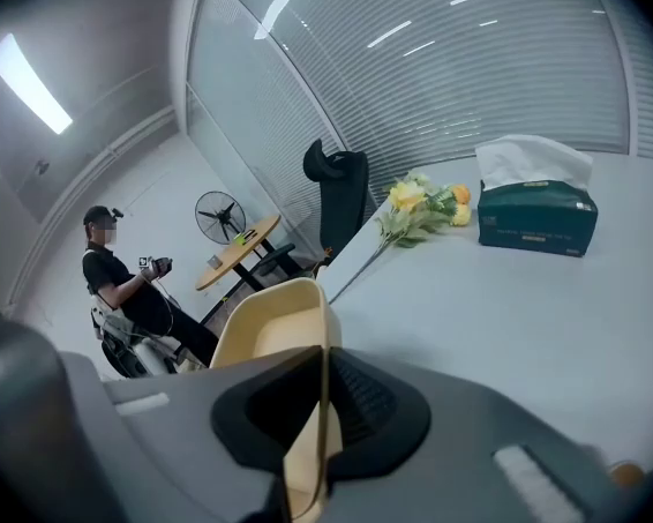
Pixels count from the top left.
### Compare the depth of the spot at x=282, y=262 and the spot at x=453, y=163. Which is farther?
spot at x=282, y=262

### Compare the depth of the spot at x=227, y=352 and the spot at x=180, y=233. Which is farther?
spot at x=180, y=233

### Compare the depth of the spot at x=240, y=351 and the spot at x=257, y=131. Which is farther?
spot at x=257, y=131

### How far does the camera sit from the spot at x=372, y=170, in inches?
30.2

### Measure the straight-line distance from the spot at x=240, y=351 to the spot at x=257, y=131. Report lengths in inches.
54.8

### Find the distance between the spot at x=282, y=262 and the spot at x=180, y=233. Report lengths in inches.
87.0

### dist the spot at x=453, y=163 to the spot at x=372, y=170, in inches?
15.1

